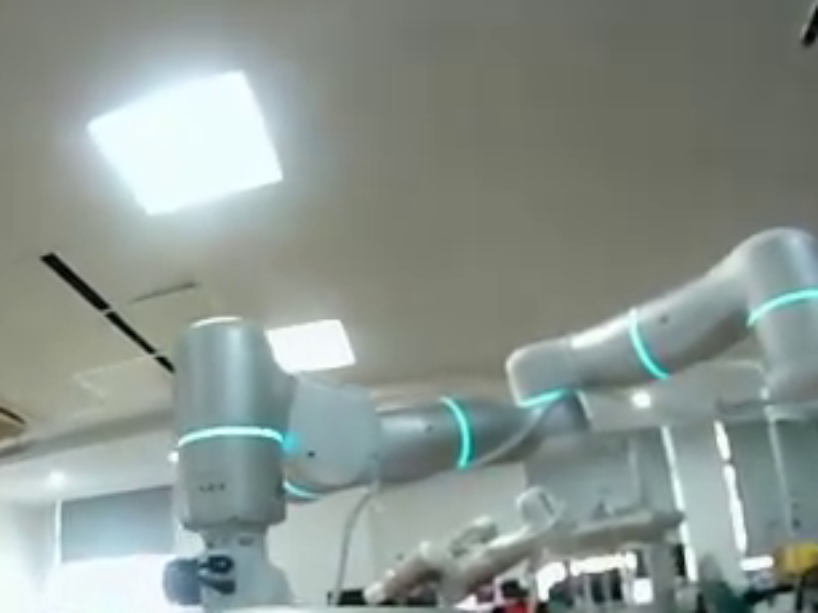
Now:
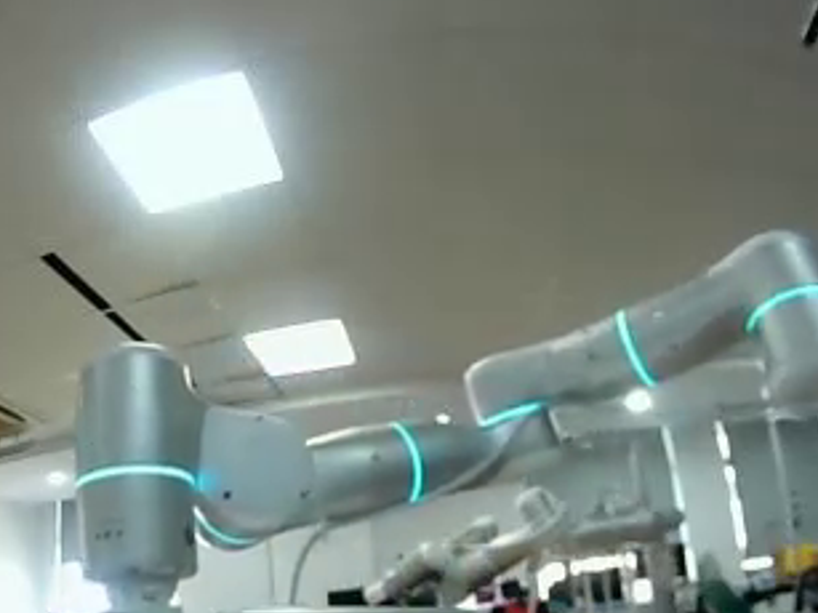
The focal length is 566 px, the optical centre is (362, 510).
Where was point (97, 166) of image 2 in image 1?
[96, 167]
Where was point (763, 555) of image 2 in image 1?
[763, 555]
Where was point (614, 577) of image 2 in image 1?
[613, 577]
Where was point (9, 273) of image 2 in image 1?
[6, 274]
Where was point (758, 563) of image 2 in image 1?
[757, 563]
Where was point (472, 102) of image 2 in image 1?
[472, 103]
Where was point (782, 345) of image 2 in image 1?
[780, 345]
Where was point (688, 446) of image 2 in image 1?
[688, 446]
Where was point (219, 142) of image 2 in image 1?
[220, 142]
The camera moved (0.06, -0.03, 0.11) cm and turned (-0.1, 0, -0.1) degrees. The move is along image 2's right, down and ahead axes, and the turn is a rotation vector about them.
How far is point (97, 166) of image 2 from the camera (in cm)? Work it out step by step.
In image 1: (96, 167)
Lens distortion: too large to triangulate
Estimated depth ≈ 170.6 cm
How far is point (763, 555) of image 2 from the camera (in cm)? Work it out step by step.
In image 1: (763, 555)
Lens distortion: too large to triangulate
Estimated depth ≈ 447.8 cm
